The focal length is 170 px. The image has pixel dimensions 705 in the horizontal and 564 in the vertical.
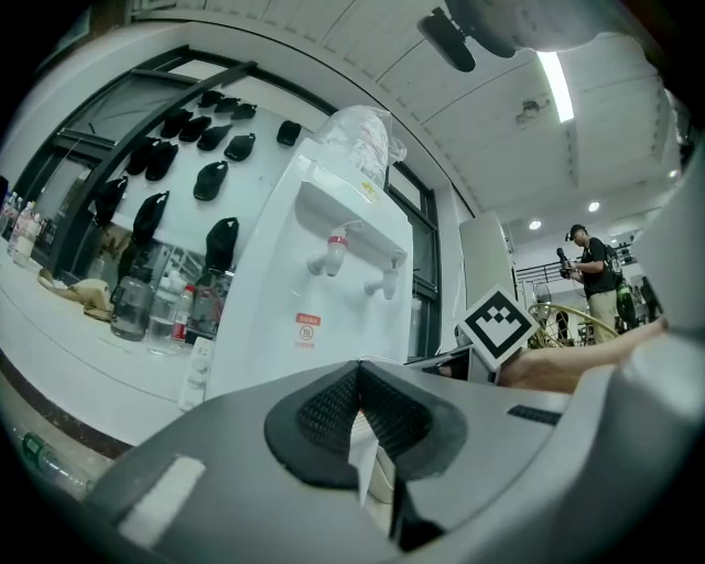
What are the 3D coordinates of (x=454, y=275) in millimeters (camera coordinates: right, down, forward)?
(990, -39, 1523)

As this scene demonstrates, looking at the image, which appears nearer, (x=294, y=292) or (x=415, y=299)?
(x=294, y=292)

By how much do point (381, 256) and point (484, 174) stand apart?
9.351 feet

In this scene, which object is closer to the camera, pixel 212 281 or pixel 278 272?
pixel 278 272

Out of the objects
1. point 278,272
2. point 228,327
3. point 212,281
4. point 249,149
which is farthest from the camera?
point 249,149

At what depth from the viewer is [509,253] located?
119.0 cm

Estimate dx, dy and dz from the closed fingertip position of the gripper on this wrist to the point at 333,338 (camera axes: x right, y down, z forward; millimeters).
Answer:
(-39, 29, 113)

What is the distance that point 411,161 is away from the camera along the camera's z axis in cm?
174.8

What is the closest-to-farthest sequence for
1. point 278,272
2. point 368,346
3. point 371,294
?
point 278,272, point 368,346, point 371,294

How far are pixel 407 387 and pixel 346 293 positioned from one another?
18.8 cm

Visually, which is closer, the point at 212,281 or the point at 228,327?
the point at 228,327

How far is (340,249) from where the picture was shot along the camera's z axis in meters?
0.193

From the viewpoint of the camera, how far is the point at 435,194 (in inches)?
80.37

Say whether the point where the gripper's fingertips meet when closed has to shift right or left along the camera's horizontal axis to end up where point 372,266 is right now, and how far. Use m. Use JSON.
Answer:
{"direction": "right", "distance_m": 0.024}

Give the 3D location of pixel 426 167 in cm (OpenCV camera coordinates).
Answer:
(90.9, -142.6, 178.9)

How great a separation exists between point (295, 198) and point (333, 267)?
3.82 inches

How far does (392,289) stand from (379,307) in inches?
2.20

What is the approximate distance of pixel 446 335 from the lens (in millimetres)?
1387

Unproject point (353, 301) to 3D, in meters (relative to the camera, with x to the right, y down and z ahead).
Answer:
(-0.004, 0.034, 0.259)

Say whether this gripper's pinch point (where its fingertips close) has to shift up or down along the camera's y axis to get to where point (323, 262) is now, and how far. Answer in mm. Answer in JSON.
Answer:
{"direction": "up", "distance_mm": 76}

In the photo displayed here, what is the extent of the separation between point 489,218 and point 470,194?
4.411 ft

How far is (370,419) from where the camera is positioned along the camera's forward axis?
0.090m

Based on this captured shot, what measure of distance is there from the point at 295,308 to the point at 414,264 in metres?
1.425

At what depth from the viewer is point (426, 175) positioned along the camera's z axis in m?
1.892

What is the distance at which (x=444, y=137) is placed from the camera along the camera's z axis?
1553mm

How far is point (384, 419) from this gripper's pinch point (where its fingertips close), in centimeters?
4.2

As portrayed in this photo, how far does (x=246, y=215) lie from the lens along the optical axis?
28.85 inches
